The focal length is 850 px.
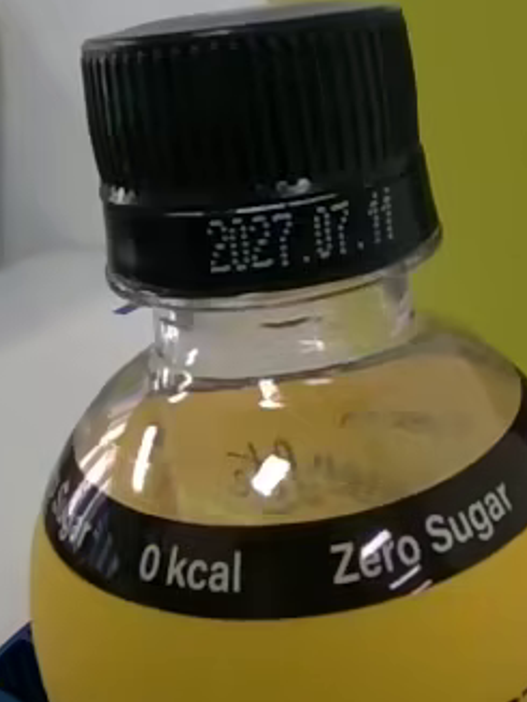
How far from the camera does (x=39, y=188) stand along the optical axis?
90.9 centimetres

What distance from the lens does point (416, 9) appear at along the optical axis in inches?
12.25

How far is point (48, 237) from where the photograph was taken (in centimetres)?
93.7

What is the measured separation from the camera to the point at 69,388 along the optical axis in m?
0.565

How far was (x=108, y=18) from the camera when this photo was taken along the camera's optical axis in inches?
28.86

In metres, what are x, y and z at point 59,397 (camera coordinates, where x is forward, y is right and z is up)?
(0.557, -0.130, -0.029)

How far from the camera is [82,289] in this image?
76.9cm

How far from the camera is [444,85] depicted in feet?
1.059

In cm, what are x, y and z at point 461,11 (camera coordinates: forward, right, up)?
(30.6, 7.4, 12.7)

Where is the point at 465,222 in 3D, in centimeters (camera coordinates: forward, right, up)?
(35.0, 8.5, 5.4)

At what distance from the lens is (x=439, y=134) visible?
335 mm

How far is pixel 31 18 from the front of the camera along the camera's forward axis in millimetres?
803

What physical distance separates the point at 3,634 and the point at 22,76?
0.647 metres
